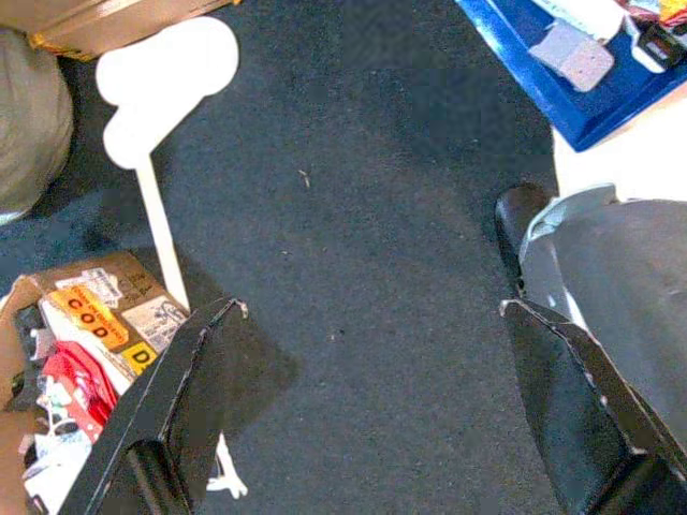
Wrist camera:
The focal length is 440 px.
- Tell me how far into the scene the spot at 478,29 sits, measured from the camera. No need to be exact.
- 561 millimetres
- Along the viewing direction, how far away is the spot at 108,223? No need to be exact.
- 784 millimetres
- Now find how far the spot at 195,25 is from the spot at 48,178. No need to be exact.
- 370 millimetres
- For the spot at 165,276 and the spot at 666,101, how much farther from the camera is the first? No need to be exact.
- 250 millimetres
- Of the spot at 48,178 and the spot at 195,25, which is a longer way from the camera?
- the spot at 48,178
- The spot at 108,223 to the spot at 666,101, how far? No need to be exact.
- 863 millimetres
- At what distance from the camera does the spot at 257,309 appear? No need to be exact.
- 728 millimetres
